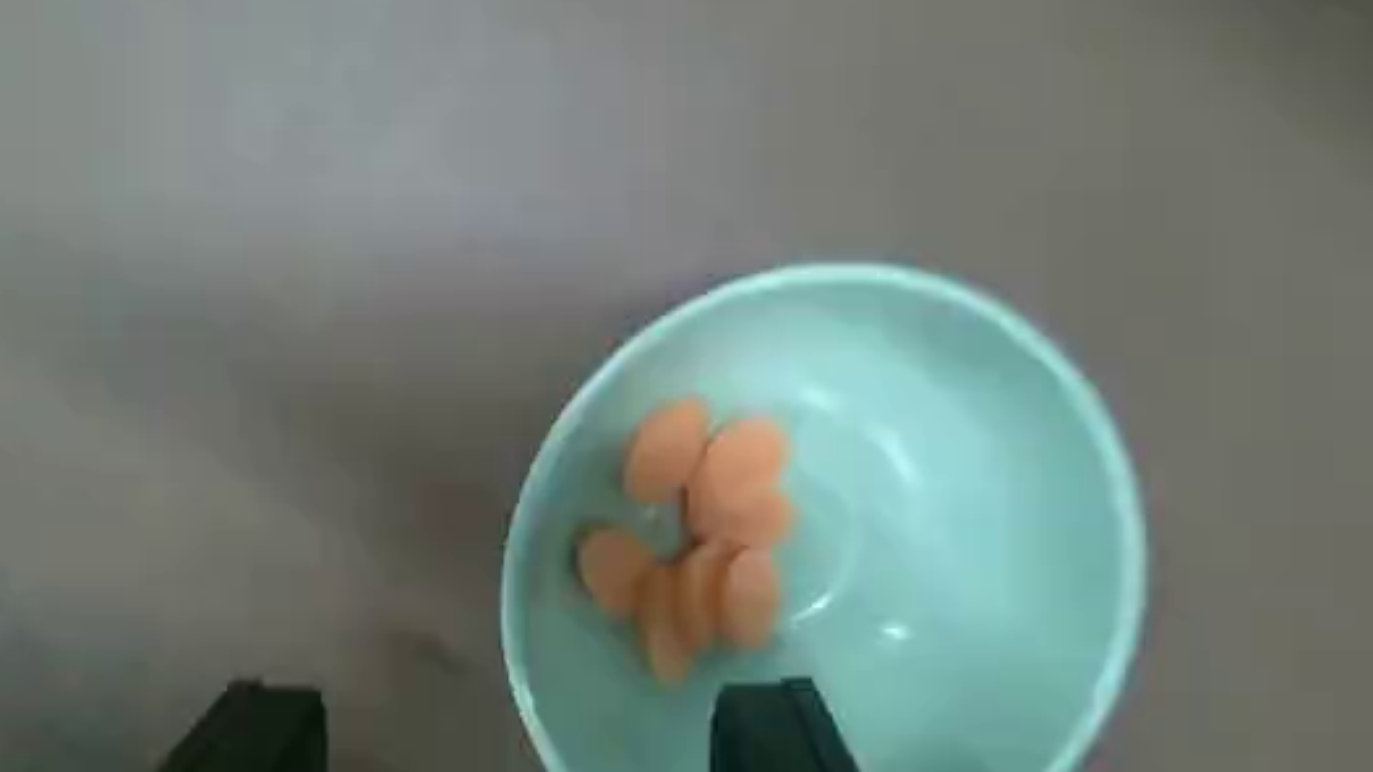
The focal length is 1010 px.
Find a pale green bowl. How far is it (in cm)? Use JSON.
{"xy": [833, 554], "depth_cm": 23.2}
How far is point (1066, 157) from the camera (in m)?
0.24
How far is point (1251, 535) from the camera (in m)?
0.25
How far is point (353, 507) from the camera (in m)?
0.23
